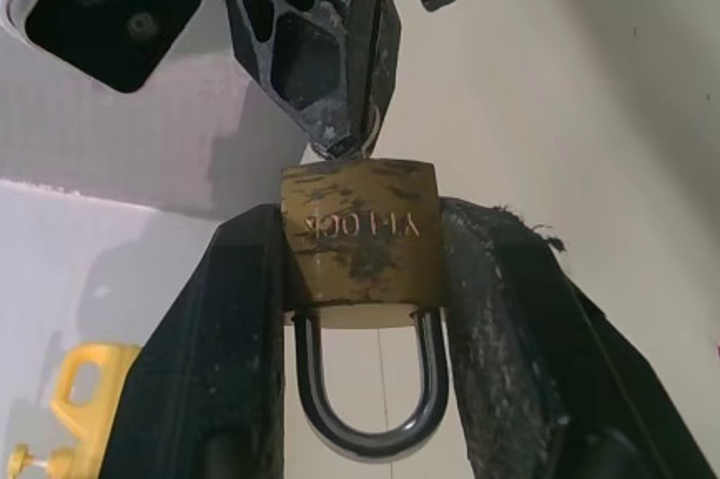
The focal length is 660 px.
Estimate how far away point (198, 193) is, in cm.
81.5
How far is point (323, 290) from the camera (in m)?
0.088
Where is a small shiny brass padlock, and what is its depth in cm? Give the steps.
Location: (361, 218)
Endpoints: (361, 159), (371, 459)
Size in pixels = √((371 − 361)² + (459 − 159)²) = 300 px
Physical size ≈ 4.1 cm
Depth = focal length × physical size / size in pixels = 660 × 4.1 / 300 = 9.0 cm
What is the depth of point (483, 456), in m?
0.077
